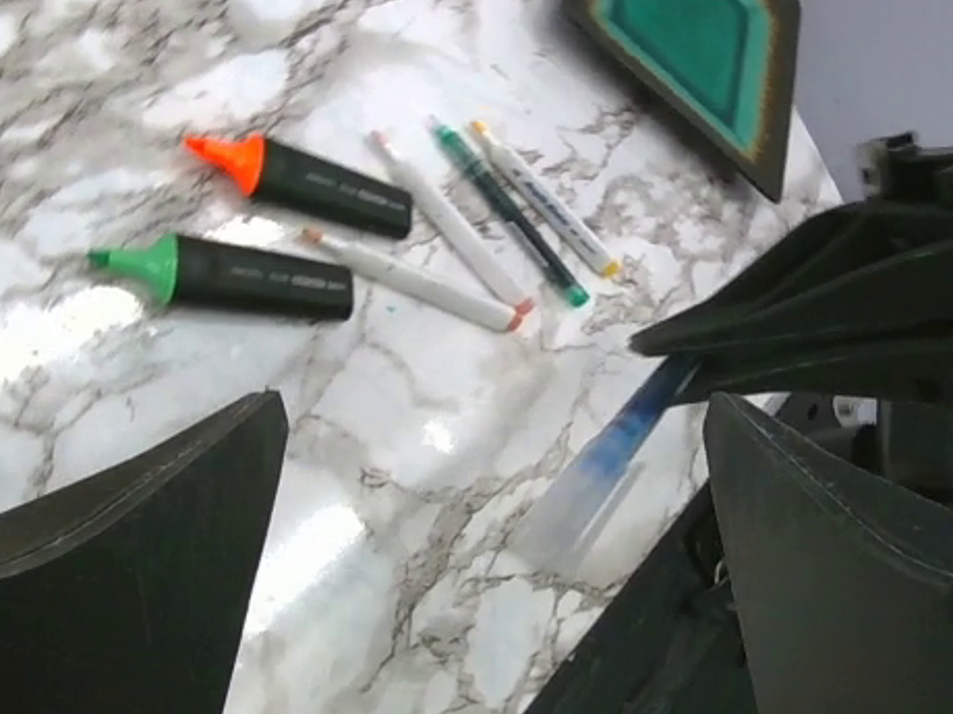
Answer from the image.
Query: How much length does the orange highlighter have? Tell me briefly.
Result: close to 9.8 cm
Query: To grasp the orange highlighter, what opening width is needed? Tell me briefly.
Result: Just about 2.4 cm.
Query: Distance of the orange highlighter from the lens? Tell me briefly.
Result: Around 32.0 cm.
